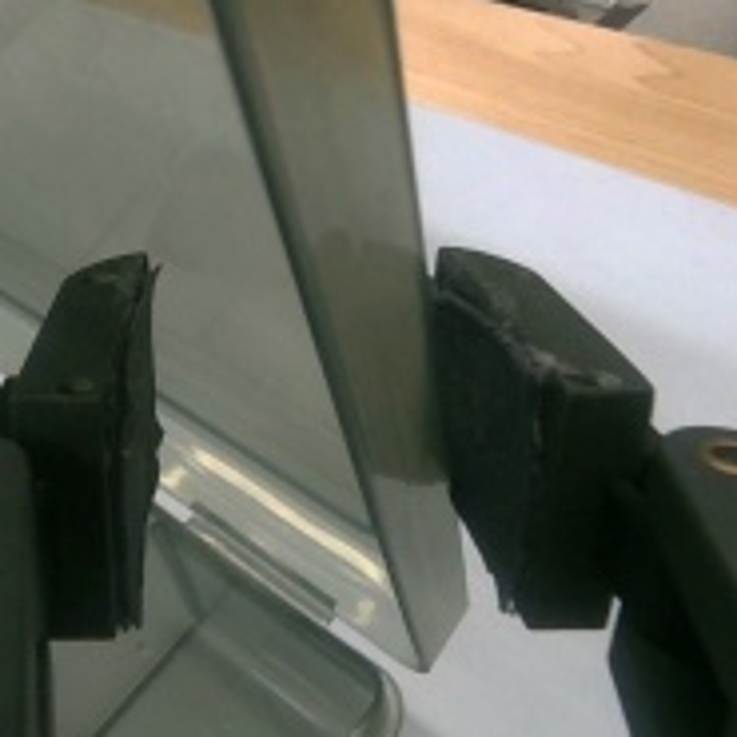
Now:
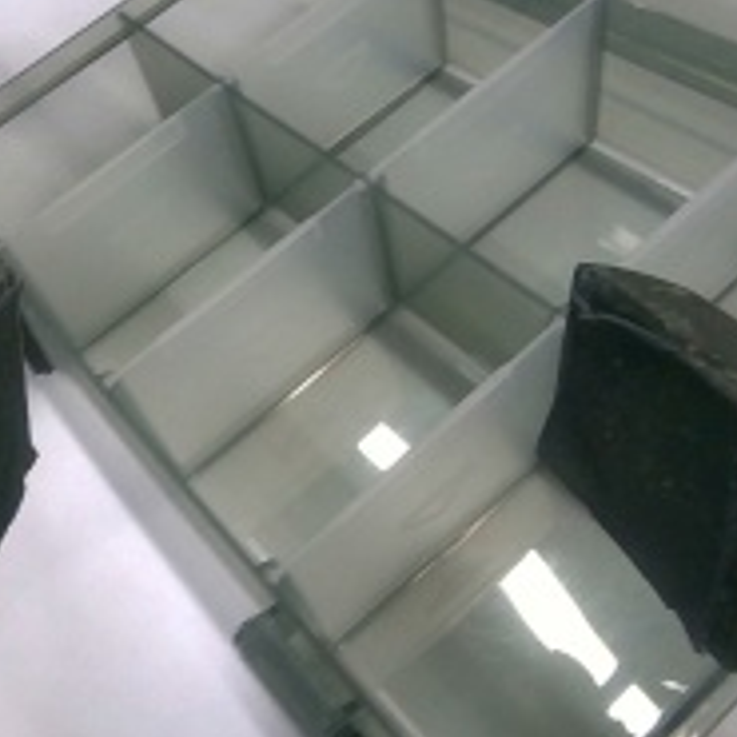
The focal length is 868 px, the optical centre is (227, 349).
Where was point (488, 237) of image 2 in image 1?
out of view
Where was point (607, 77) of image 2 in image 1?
hidden
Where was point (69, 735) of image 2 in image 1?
out of view
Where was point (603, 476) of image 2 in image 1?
on the gripper
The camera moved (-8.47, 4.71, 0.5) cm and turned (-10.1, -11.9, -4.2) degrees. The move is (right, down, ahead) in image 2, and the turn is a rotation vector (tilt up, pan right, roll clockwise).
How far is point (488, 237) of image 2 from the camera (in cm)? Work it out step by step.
Same point in image 1: out of view, so can't triangulate
Depth ~ 20.0 cm
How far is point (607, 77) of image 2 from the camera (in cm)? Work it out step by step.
Same point in image 1: hidden, so can't triangulate
Depth ~ 19.2 cm
